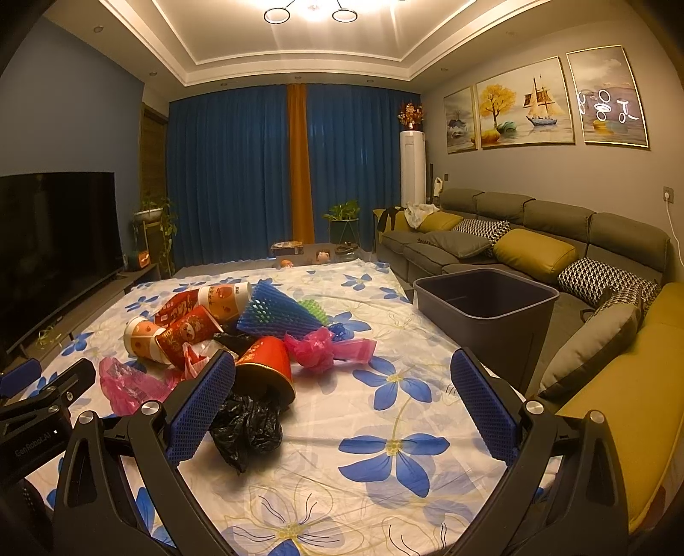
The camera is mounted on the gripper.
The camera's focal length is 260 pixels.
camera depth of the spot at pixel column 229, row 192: 308.0 cm
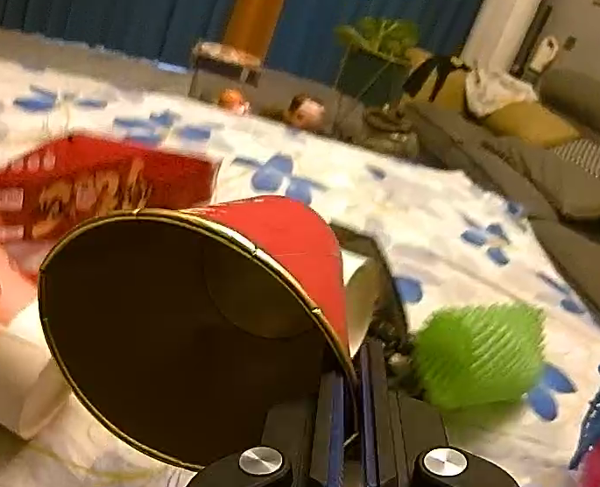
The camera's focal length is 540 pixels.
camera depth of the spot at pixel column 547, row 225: 161.4 cm
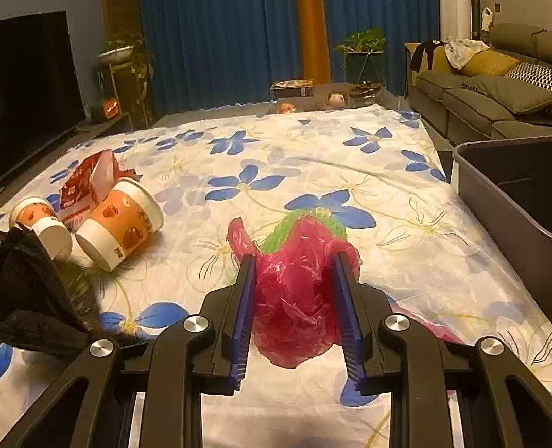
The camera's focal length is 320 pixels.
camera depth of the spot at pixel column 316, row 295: 11.3 cm
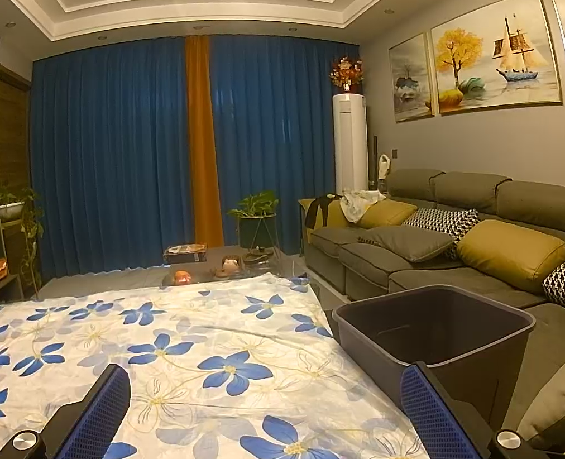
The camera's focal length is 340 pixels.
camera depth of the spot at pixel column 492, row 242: 157.2 cm
